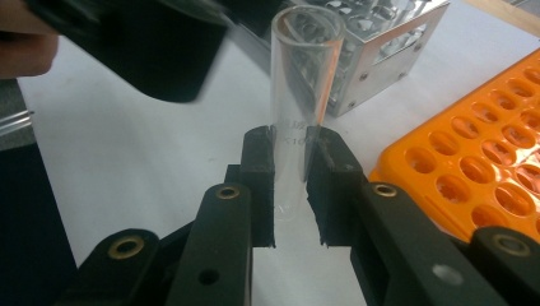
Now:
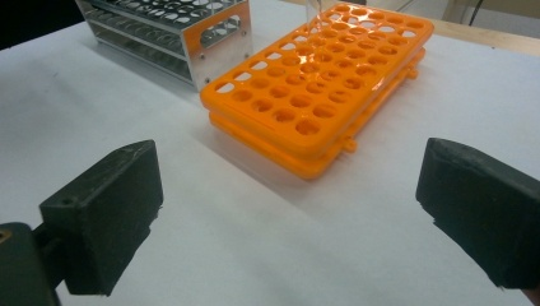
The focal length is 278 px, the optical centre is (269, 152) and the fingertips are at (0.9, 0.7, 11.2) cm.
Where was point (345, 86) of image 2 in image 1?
out of view
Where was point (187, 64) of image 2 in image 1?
[342, 83]
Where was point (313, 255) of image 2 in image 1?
out of view
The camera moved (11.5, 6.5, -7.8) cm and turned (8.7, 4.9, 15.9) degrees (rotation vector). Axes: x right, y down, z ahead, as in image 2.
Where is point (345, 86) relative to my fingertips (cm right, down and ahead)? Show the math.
In image 1: out of view, so can't triangulate
Depth ≈ 24.2 cm
Right of the camera = (x - centre x) × depth / focal length = (345 - 269) × 24.2 / 278 = 6.6 cm
Down from the camera = (y - centre y) × depth / focal length = (86 - 152) × 24.2 / 278 = -5.7 cm
From the fingertips = (right, down, depth) - fingertips = (6.6, -5.7, 24.2) - (0.9, 0.7, 11.2) = (5.7, -6.4, 13.0) cm
Is that point where the fingertips would close? no
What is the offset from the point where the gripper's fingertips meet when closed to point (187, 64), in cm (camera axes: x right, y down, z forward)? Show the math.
In image 1: (342, 83)
Lens distortion: small
Without the rotation = (342, 83) rotated by (-8.7, -4.9, -15.9) degrees = (301, 114)
Shift in x = 301 - 187 = 114 px
Pixels from centre = 301 - 269 = 32 px
Depth = (focal length × move right - pixels from centre × move ahead) / shift = (278 × 11.5 - 32 × (-7.8)) / 114 = (3197 - (-249.6)) / 114 = 3446.6 / 114 = 30.2 cm
Right of the camera = (x - centre x) × depth / focal length = (187 - 269) × 30.2 / 278 = -8.9 cm
Down from the camera = (y - centre y) × depth / focal length = (64 - 152) × 30.2 / 278 = -9.6 cm
From the fingertips = (right, down, depth) - fingertips = (-8.9, -9.6, 30.2) - (0.9, 0.7, 11.2) = (-9.8, -10.3, 19.0) cm
Is that point where the fingertips would close? no
